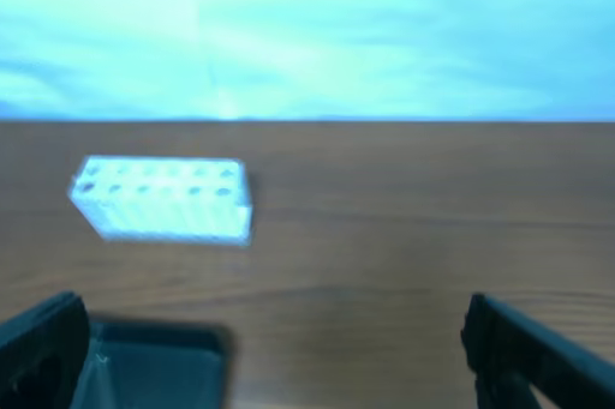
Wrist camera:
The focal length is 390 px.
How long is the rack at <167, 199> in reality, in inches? about 7.6in
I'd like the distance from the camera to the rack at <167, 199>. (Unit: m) about 0.420m
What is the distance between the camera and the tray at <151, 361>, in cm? about 38.9cm
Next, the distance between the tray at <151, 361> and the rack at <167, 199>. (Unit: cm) about 16.4cm
